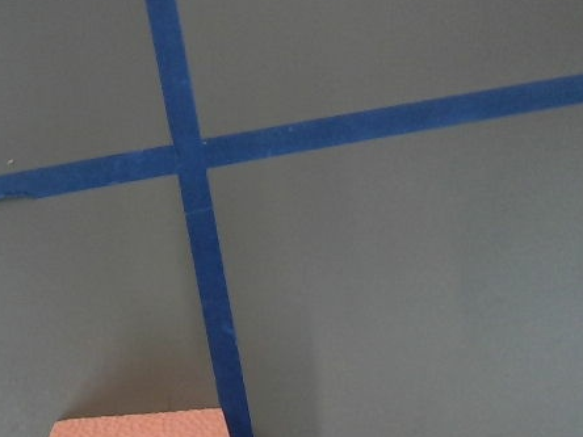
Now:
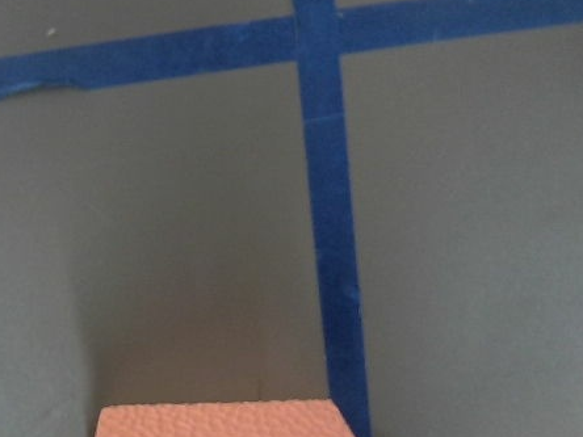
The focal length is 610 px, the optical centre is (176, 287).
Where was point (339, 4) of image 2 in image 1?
[203, 136]
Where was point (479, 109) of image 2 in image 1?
[305, 200]
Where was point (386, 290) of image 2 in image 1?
[253, 327]
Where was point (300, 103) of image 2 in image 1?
[182, 201]
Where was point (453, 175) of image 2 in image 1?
[292, 245]
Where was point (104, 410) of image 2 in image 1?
[56, 422]
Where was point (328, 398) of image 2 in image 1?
[219, 407]
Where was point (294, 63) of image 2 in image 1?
[176, 175]
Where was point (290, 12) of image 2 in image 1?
[170, 142]
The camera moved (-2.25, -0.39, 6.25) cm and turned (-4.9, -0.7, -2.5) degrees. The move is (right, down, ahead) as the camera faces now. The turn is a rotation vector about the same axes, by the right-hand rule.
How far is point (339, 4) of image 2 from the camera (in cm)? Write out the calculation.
In image 1: (203, 136)
Lens distortion: small
Without the rotation = (203, 136) rotated by (4.9, 0.7, 2.5) degrees = (219, 81)
Shift in x = 219 - 339 = -120 px
Pixels from centre = 219 - 176 = 43 px
Depth = (focal length * move right - pixels from centre * move ahead) / shift = (610 * (-2.25) - 43 * 6.25) / (-120) = (-1372.5 - 268.75) / (-120) = -1641.25 / (-120) = 13.7 cm
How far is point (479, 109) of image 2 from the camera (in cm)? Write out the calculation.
In image 1: (305, 200)
Lens distortion: small
Without the rotation = (305, 200) rotated by (4.9, 0.7, 2.5) degrees = (320, 152)
Shift in x = 320 - 479 = -159 px
Pixels from centre = 320 - 176 = 144 px
Depth = (focal length * move right - pixels from centre * move ahead) / shift = (610 * (-2.25) - 144 * 6.25) / (-159) = (-1372.5 - 900) / (-159) = -2272.5 / (-159) = 14.3 cm
